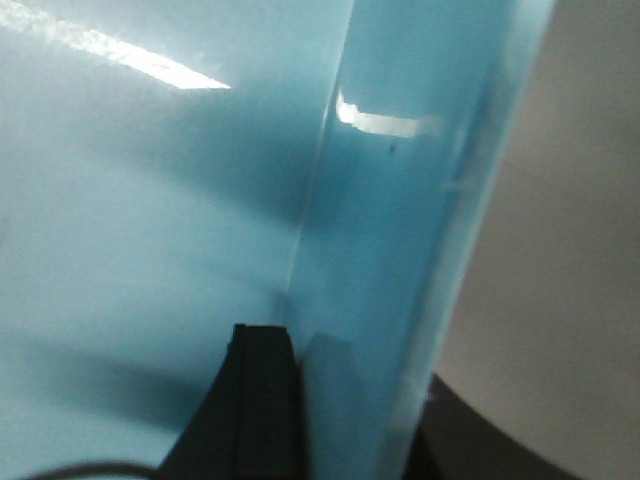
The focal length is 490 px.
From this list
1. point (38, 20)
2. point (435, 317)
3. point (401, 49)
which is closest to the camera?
point (435, 317)

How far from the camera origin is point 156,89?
0.435 feet

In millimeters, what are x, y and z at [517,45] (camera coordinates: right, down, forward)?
(25, -22, 61)

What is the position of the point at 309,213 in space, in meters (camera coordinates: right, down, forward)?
(-0.002, -0.003, 0.143)

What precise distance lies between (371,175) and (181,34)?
0.237 feet

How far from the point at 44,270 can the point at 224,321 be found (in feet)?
0.171

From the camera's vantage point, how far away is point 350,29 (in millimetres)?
136

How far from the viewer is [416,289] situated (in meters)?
0.062

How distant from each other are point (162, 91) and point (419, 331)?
103 mm

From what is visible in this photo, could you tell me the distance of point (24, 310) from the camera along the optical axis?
0.141 m

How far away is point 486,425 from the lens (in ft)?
0.241

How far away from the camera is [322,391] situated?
8.2 centimetres

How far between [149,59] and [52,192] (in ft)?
0.147

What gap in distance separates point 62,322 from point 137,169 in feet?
0.164

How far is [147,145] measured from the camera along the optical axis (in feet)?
0.447

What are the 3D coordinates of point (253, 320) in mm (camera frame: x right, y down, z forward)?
(-19, 30, 152)

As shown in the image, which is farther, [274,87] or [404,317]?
[274,87]

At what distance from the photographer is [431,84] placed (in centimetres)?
6.9

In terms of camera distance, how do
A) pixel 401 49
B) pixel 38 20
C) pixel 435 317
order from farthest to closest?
pixel 38 20 > pixel 401 49 > pixel 435 317

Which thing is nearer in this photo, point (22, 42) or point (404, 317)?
point (404, 317)

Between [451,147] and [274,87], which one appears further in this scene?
[274,87]

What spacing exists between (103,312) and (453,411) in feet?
0.353

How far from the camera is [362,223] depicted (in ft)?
0.302
